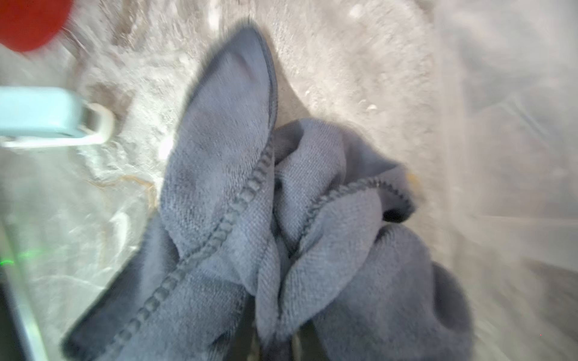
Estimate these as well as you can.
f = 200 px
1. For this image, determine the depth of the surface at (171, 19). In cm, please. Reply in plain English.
17.9 cm, roughly.
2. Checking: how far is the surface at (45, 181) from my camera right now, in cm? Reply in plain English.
Estimated at 17.6 cm.
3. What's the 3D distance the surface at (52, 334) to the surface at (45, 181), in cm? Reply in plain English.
Somewhere around 11.5 cm.
